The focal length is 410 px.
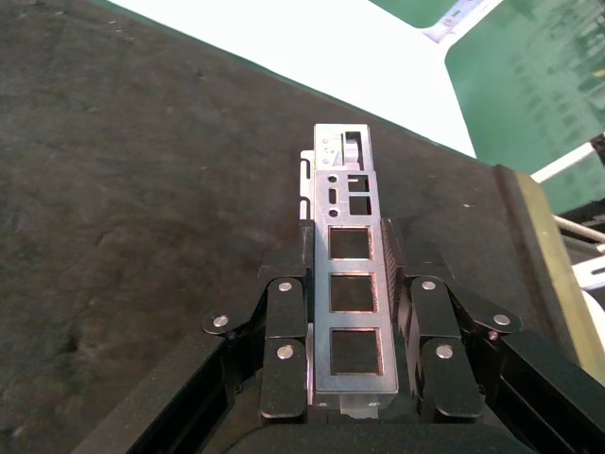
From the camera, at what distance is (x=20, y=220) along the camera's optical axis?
0.482 feet

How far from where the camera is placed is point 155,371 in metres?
0.092

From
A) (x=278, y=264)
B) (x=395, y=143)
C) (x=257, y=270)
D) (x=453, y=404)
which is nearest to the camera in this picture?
(x=453, y=404)

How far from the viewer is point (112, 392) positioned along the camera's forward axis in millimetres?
137

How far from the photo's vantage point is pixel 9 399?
0.408ft

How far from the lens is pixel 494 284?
273 mm

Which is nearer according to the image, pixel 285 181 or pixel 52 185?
pixel 52 185

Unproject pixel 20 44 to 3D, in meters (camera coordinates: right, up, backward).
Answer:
(-0.115, 0.074, -0.173)

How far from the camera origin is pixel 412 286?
4.65 inches

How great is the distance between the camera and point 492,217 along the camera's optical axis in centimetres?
30.5

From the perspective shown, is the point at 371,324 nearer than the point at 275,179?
Yes

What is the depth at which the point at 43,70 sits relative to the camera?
17.4cm

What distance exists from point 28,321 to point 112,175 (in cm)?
6.3

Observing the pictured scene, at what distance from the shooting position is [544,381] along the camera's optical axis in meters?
0.086

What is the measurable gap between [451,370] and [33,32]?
8.07 inches

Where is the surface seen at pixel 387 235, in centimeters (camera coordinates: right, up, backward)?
(3.1, -0.3, -15.0)

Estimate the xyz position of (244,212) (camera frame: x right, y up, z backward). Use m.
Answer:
(-0.027, 0.007, -0.196)

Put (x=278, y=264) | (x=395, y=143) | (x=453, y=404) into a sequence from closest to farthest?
(x=453, y=404) → (x=278, y=264) → (x=395, y=143)

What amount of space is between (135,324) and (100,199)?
2.03 inches

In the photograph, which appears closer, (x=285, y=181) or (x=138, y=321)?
(x=138, y=321)

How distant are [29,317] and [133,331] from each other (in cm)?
3.2

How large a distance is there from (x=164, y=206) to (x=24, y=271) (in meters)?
0.055

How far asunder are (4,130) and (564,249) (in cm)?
37.2
